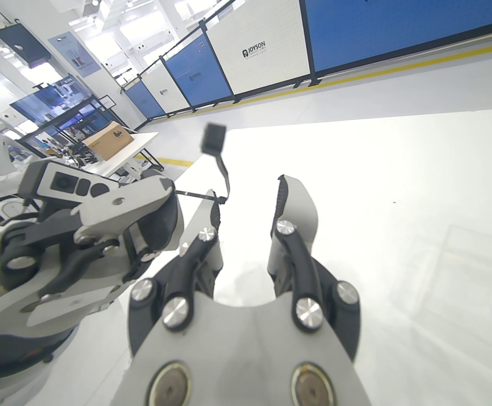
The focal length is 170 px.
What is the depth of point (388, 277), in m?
0.195
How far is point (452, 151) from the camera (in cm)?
25.5
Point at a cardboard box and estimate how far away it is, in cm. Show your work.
Pixel: (110, 140)
Opposite edges: (94, 151), (124, 128)
Span in the image = sqrt((124 - 94)**2 + (151 - 128)**2) = 38 px
True span ~ 34.1 cm
Distance from the camera = focal length * true span / span in the image = 170 * 34.1 / 38 = 152.6 cm
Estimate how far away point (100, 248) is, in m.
0.102
